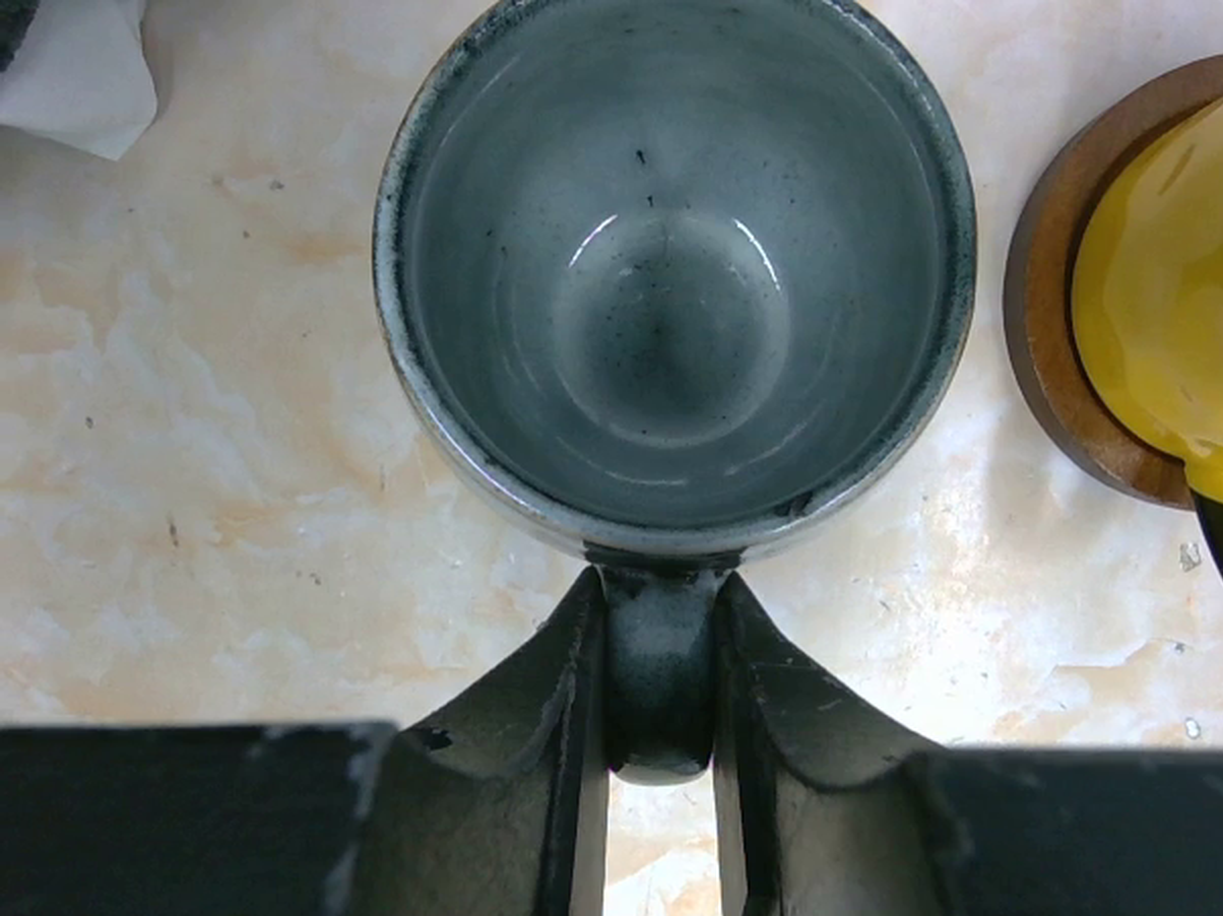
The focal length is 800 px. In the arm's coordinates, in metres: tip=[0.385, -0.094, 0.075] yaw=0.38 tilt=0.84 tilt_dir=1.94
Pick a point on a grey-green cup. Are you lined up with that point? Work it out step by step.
Grey-green cup: at (675, 224)
Going straight down, the gripper lands at: (665, 590)
Error right in the image ≈ 0.002 m
Error up in the image ≈ 0.064 m
Image right, in the arm's axes = (cos(yaw), sin(yaw)) = (cos(0.38), sin(0.38)) = (0.929, 0.371)
Image up, in the arm's axes = (-sin(yaw), cos(yaw)) = (-0.371, 0.929)
Move = error right · image right + error up · image up = 0.002 · (0.929, 0.371) + 0.064 · (-0.371, 0.929) = (-0.022, 0.060) m
Goal = tip + move = (0.385, -0.094) + (-0.022, 0.060) = (0.363, -0.034) m
Distance to move = √((-0.022)² + 0.060²) = 0.064 m
Lined up (within 0.02 m)? 0.064 ≥ 0.02, so no
